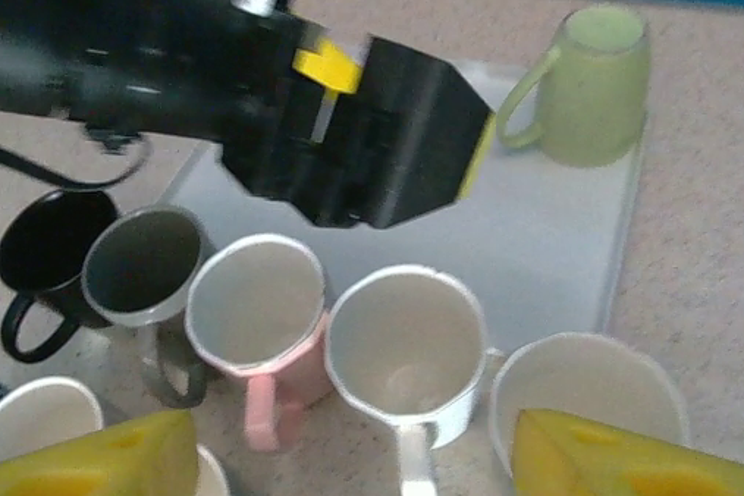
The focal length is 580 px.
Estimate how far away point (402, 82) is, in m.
0.180
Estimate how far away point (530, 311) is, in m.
0.401
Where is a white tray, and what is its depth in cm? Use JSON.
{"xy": [534, 241], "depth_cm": 43.1}
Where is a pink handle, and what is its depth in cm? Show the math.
Position in the image: (273, 407)
Edges: (275, 379), (275, 449)
Span in pixels = 449 - 379 = 70 px
Physical span ≈ 3.5 cm
Depth = focal length · physical span / span in pixels = 580 · 3.5 / 70 = 29.0 cm
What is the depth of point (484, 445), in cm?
36.0
